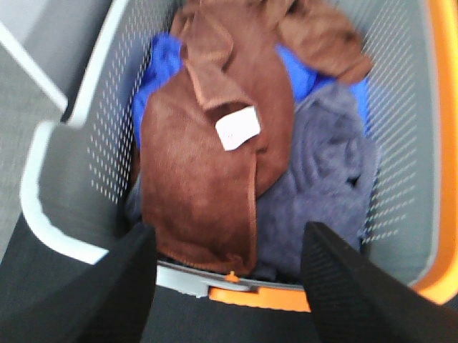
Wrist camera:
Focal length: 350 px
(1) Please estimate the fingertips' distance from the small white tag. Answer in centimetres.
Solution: 17.8
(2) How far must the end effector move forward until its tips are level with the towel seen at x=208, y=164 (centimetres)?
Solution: 17.8
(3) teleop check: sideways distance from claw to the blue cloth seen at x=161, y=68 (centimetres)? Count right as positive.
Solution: -6.6
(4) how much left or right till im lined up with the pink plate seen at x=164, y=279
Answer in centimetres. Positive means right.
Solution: pink plate not visible
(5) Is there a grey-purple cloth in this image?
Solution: yes
